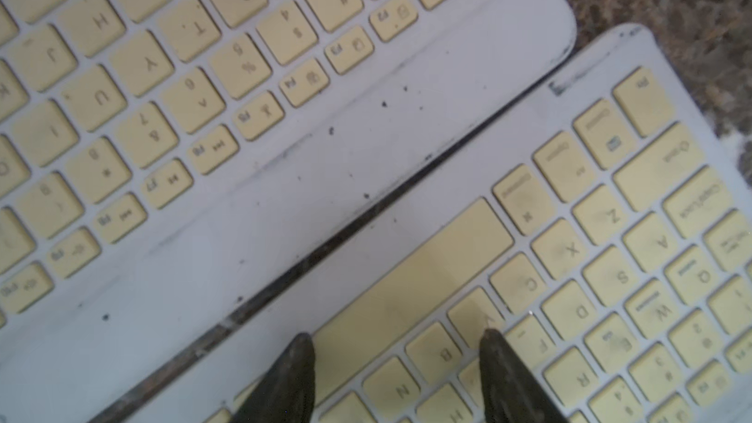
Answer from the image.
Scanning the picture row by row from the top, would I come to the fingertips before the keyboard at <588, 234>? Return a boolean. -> false
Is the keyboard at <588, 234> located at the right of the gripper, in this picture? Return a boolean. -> true
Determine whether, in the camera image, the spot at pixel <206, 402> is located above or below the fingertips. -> below
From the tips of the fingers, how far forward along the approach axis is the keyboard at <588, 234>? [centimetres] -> 2 cm
